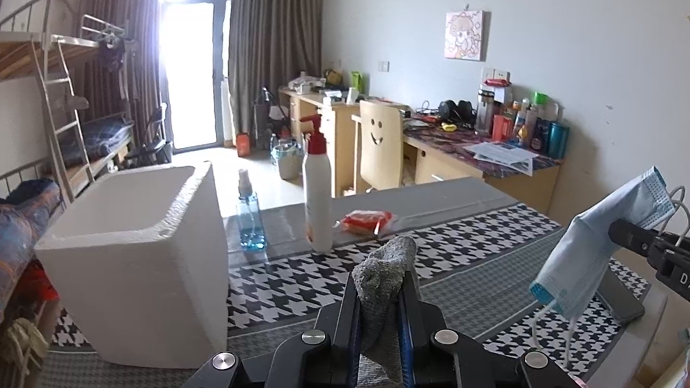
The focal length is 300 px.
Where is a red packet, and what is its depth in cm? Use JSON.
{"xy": [367, 223], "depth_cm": 47.2}
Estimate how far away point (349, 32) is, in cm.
263.1
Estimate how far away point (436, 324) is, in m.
0.08
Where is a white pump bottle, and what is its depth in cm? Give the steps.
Location: (317, 197)
Endpoints: (316, 122), (320, 253)
Size in pixels = sqrt((320 - 316)^2 + (253 - 122)^2) = 131 px
True size ≈ 18.6 cm
Distance from the camera = focal length * true size / size in pixels = 300 * 18.6 / 131 = 42.6 cm
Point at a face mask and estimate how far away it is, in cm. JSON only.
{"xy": [591, 249], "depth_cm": 18.4}
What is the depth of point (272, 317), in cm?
30.7
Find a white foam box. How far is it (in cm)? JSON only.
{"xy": [137, 254], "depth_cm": 15.5}
